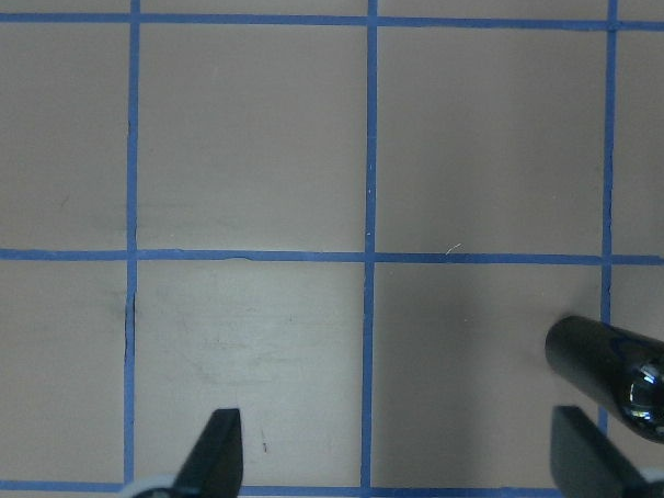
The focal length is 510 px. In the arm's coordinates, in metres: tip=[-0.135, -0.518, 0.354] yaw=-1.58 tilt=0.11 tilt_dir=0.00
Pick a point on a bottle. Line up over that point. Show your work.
Bottle: at (643, 377)
Going straight down, the gripper lands at: (366, 296)
Gap right in the picture ~ 0.191 m
Gap up in the picture ~ -0.042 m
Picture right, in the arm's axes = (cos(yaw), sin(yaw)) = (cos(-1.58), sin(-1.58)) = (-0.009, -1.000)
Picture up, in the arm's axes = (-sin(yaw), cos(yaw)) = (1.000, -0.009)
Move = gap right * picture right + gap up * picture up = 0.191 * (-0.009, -1.000) + (-0.042) * (1.000, -0.009) = (-0.044, -0.191) m
New position = tip + move = (-0.135, -0.518) + (-0.044, -0.191) = (-0.179, -0.709) m
Length of the move = sqrt((-0.044)**2 + (-0.191)**2) = 0.196 m
Lined up before the move (within 0.02 m)? 0.196 >= 0.02, so no
